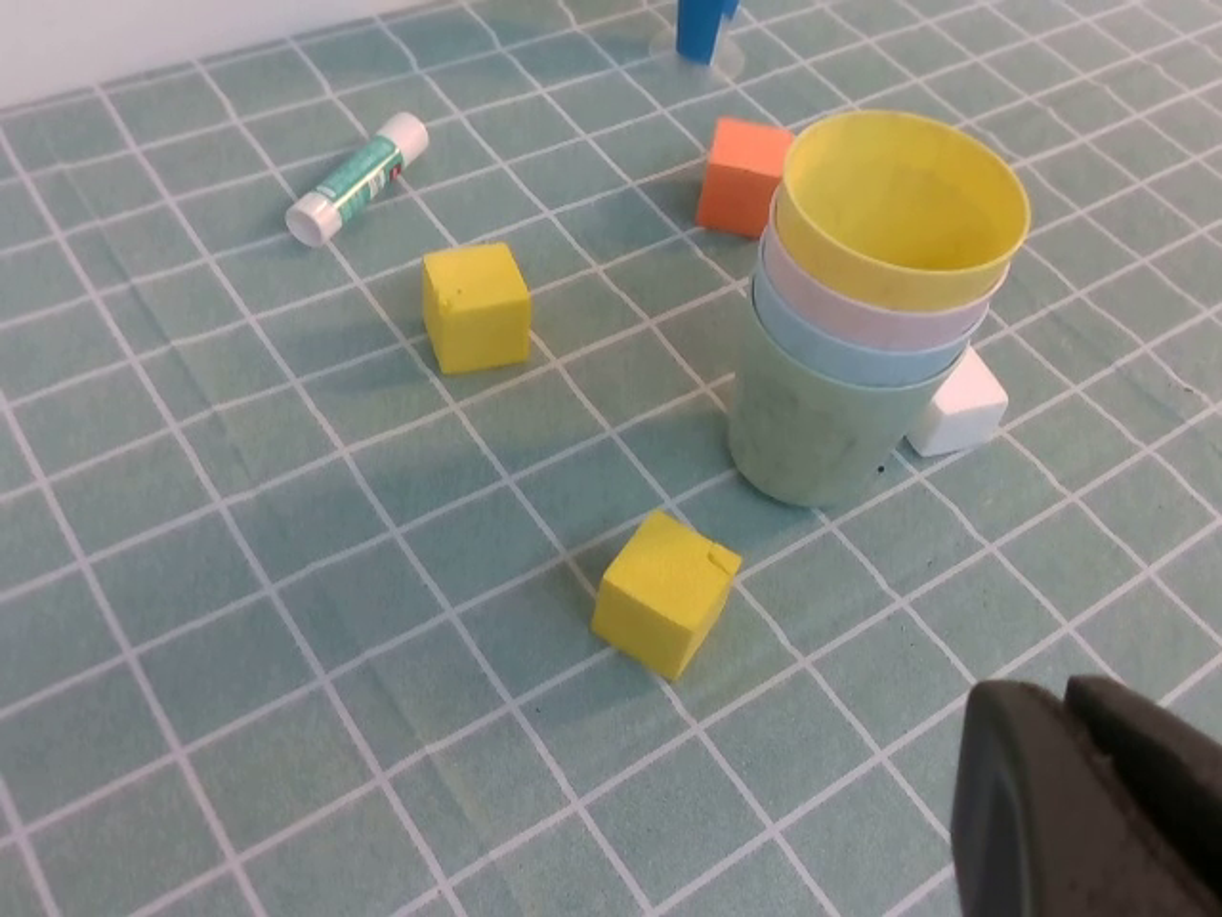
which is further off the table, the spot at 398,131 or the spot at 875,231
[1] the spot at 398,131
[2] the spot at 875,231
2
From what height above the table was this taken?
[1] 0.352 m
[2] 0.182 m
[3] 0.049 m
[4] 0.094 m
1
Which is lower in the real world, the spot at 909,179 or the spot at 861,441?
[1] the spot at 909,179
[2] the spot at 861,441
2
